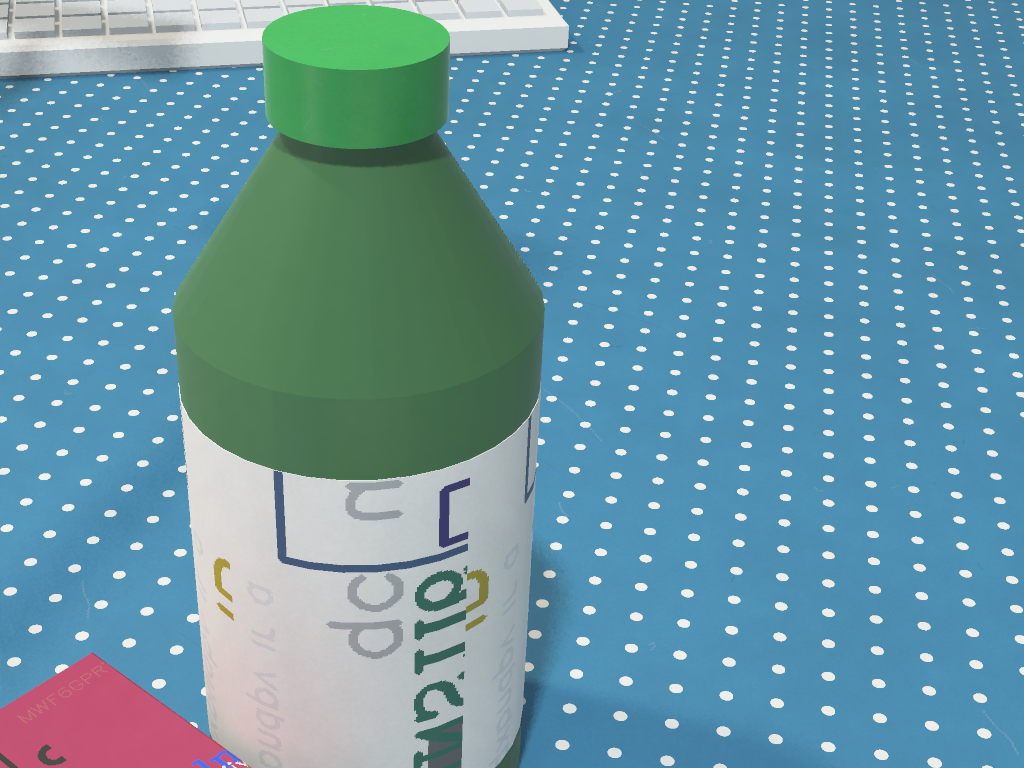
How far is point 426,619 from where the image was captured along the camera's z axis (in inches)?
10.97

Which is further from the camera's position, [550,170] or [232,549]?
[550,170]

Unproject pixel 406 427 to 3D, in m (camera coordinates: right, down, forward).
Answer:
(-0.017, 0.007, 0.255)

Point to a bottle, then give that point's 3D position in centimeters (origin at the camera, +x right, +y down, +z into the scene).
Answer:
(361, 421), at (-2.4, 0.6, 25.3)

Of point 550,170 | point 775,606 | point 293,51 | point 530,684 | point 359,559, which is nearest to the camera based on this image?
point 293,51

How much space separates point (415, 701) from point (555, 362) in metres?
0.201

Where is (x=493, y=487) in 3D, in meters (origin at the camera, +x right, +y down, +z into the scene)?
(-0.003, 0.018, 0.273)

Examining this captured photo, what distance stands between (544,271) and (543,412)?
0.281ft

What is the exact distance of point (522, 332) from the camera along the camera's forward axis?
0.267 meters

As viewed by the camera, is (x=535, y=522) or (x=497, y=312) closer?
(x=497, y=312)

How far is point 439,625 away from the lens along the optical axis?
0.281m

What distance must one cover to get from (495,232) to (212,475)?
0.211ft

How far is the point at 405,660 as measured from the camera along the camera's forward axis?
282 millimetres

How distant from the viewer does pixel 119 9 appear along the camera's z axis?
2.216 ft

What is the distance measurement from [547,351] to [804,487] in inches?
3.76

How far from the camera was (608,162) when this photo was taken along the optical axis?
0.601 meters

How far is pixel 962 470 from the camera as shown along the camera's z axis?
0.435m

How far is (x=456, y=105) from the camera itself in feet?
2.111
